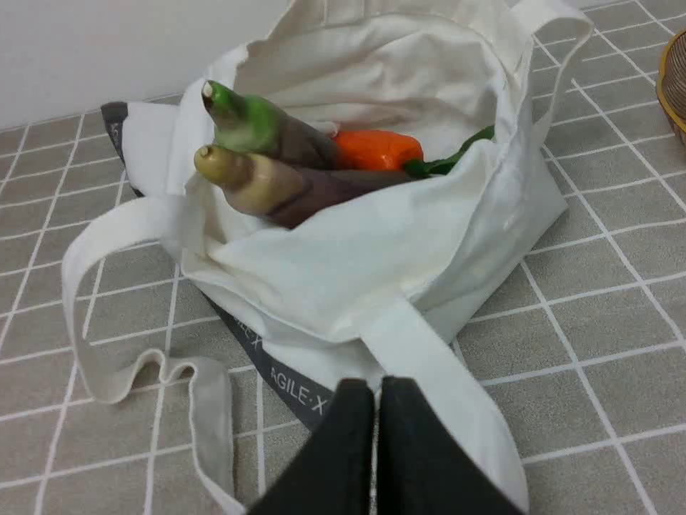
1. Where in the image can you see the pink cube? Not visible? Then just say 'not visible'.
not visible
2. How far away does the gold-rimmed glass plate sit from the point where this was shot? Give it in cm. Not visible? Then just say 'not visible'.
not visible
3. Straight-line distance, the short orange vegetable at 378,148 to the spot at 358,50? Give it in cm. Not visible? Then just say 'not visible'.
About 5.5 centimeters.
